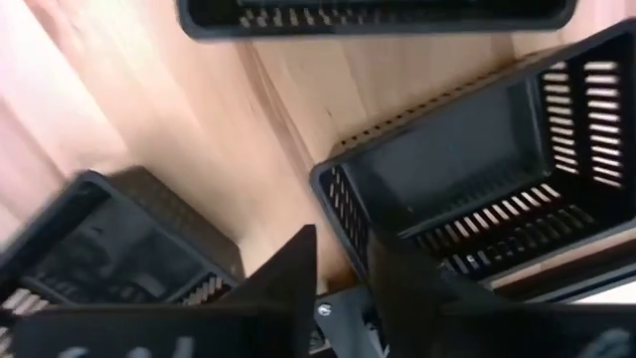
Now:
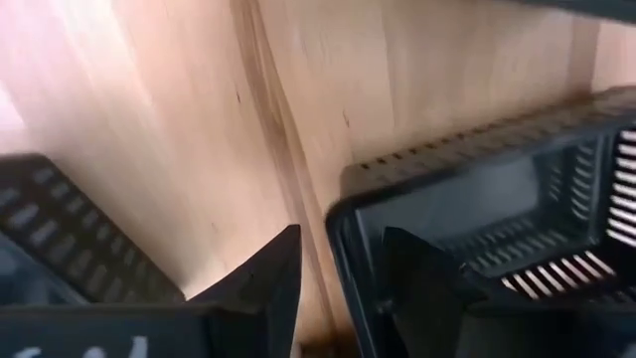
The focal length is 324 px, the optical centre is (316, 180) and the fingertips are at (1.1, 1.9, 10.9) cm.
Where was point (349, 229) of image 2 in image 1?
[331, 186]
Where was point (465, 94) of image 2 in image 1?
[414, 80]
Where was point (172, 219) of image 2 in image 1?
[222, 196]
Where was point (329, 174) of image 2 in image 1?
[323, 152]
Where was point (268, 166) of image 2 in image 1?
[281, 154]
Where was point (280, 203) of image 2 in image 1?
[293, 178]
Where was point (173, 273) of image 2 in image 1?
[229, 233]
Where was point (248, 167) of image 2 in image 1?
[267, 156]
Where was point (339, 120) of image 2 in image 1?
[324, 114]
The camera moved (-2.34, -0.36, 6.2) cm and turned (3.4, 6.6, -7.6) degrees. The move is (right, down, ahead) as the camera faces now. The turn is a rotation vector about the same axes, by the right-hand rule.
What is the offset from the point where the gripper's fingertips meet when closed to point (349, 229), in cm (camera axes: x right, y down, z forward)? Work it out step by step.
Match in image 1: (331, 186)
Lens distortion: small
Corrected for the turn = (331, 186) rotated by (-3.4, -6.6, 7.6) degrees = (292, 205)
Shift in x = 292 - 349 = -57 px
Pixels from centre = 292 - 316 = -24 px
Depth = (focal length * move right - pixels from centre * move ahead) / shift = (324 * (-2.34) - (-24) * 6.2) / (-57) = (-758.16 - (-148.8)) / (-57) = -609.36 / (-57) = 10.7 cm
Right of the camera = (x - centre x) * depth / focal length = (349 - 316) * 10.7 / 324 = 1.1 cm
Down from the camera = (y - centre y) * depth / focal length = (229 - 180) * 10.7 / 324 = 1.6 cm
From the fingertips = (right, down, depth) - fingertips = (1.1, 1.6, 10.7) - (1.1, 1.9, 10.9) = (0.0, -0.3, -0.2) cm
If I closed now, would that point be between the fingertips? yes
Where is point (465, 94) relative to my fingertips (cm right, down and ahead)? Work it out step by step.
Match in image 1: (414, 80)
Lens distortion: small
Corrected for the turn = (414, 80) rotated by (-3.4, -6.6, 7.6) degrees = (384, 114)
Shift in x = 384 - 465 = -81 px
Pixels from centre = 384 - 316 = 68 px
Depth = (focal length * move right - pixels from centre * move ahead) / shift = (324 * (-2.34) - 68 * 6.2) / (-81) = (-758.16 - 421.6) / (-81) = -1179.76 / (-81) = 14.6 cm
Right of the camera = (x - centre x) * depth / focal length = (465 - 316) * 14.6 / 324 = 6.7 cm
Down from the camera = (y - centre y) * depth / focal length = (94 - 180) * 14.6 / 324 = -3.9 cm
From the fingertips = (right, down, depth) - fingertips = (6.7, -3.9, 14.6) - (1.1, 1.9, 10.9) = (5.6, -5.8, 3.7) cm
If I closed now, would that point be between the fingertips? no
